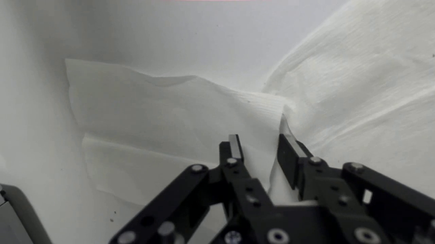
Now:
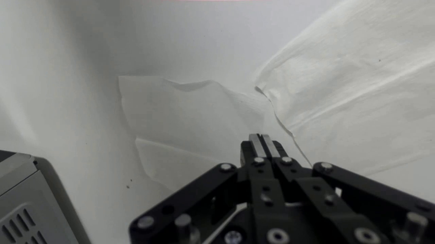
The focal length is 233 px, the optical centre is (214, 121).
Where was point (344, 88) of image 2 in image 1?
[383, 94]
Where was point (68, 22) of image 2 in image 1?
[33, 23]
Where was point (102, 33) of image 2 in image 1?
[73, 34]
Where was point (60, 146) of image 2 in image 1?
[32, 173]
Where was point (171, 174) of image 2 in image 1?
hidden
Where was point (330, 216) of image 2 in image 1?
on the gripper
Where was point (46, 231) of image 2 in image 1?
out of view
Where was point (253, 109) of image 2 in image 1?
[260, 124]
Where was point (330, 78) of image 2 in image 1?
[363, 82]
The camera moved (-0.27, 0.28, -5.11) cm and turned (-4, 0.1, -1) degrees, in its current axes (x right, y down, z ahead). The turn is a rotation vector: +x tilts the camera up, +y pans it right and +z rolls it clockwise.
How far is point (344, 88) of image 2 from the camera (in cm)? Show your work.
Match in image 1: (383, 94)
Lens distortion: small
With the camera's turn undone = (383, 94) rotated by (4, -0.1, 1) degrees = (385, 80)
Shift in x = 385 - 344 = 41 px
Pixels from centre = 385 - 214 = 171 px
Depth = (focal length · move right - pixels from centre · move ahead) / shift = (233 · (-0.27) - 171 · (-5.11)) / 41 = (-62.91 - (-873.81)) / 41 = 810.9 / 41 = 19.8 cm
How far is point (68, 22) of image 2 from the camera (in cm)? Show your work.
Match in image 1: (33, 23)
Lens distortion: small
With the camera's turn undone = (33, 23) rotated by (4, -0.1, 1) degrees = (28, 0)
Shift in x = 28 - 68 = -40 px
Pixels from centre = 28 - 214 = -186 px
Depth = (focal length · move right - pixels from centre · move ahead) / shift = (233 · (-0.27) - (-186) · (-5.11)) / (-40) = (-62.91 - 950.46) / (-40) = -1013.37 / (-40) = 25.3 cm
